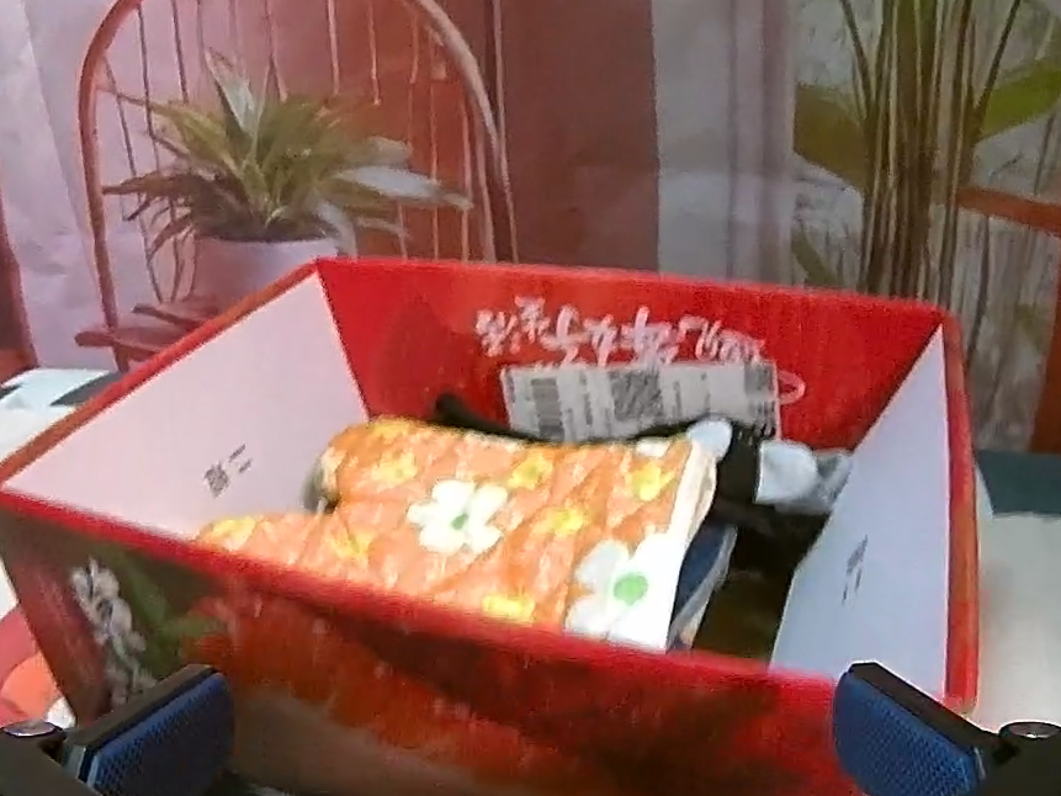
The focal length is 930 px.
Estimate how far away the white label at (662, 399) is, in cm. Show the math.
Actual size ≈ 13.2 cm
Opposite edges: (505, 405), (777, 396)
Size in pixels = √((777 − 505)² + (405 − 396)²) = 272 px
Distance = focal length × actual size / size in pixels = 930 × 13.2 / 272 = 45.1 cm
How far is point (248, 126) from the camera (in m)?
0.701
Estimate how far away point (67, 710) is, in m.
0.361
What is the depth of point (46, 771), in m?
0.077
